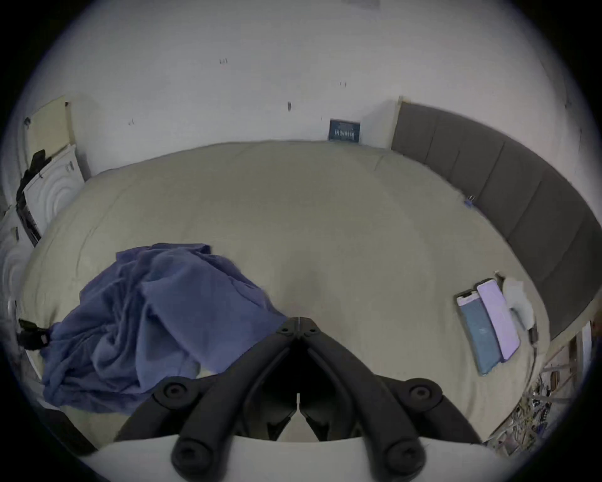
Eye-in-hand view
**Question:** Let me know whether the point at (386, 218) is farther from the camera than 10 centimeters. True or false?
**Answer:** true

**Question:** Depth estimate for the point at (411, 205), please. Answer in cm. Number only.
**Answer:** 34.2

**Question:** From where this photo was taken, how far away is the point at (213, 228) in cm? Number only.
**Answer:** 27.0

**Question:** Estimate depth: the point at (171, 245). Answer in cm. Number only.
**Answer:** 23.7

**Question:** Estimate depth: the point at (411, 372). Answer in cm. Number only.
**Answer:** 13.4

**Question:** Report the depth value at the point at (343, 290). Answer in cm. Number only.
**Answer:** 20.7

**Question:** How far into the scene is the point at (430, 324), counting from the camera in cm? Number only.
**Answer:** 17.1

